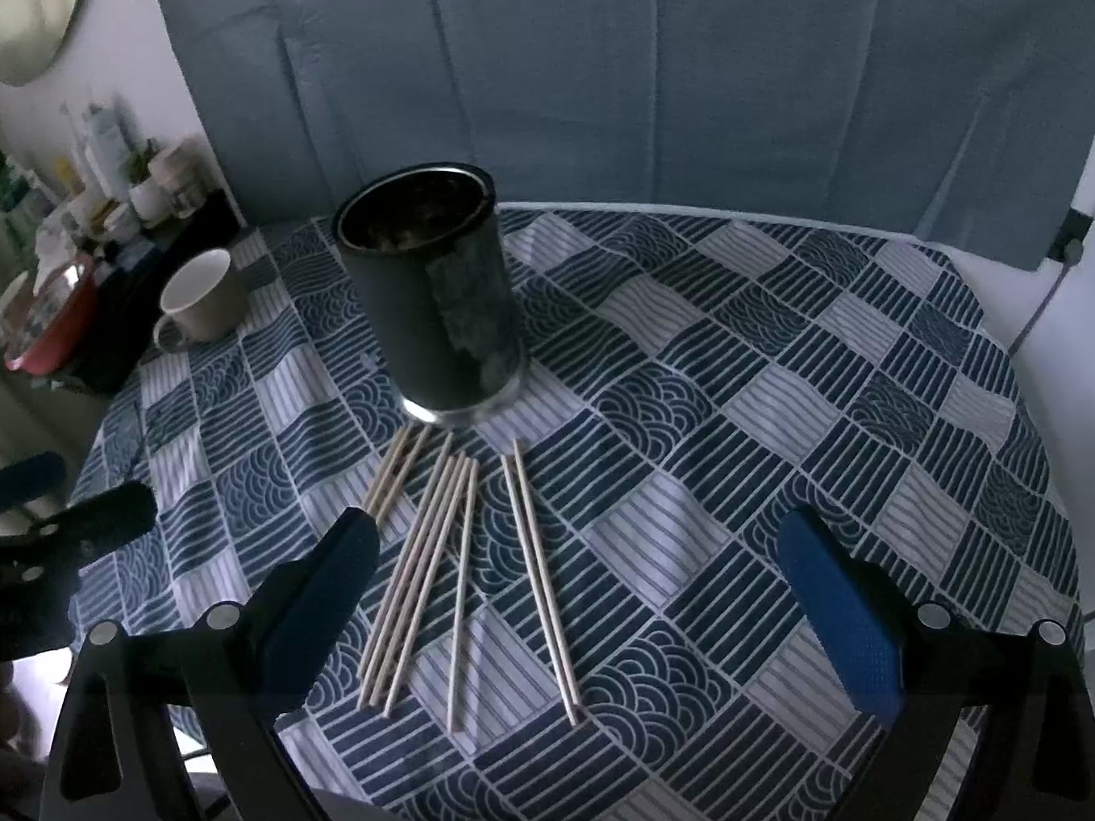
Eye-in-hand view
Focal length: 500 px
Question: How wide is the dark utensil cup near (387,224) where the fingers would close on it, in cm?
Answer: That'd be about 9.6 cm.

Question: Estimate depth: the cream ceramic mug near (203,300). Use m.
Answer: 0.403 m from the camera.

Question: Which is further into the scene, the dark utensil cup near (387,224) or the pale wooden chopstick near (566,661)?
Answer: It's the dark utensil cup.

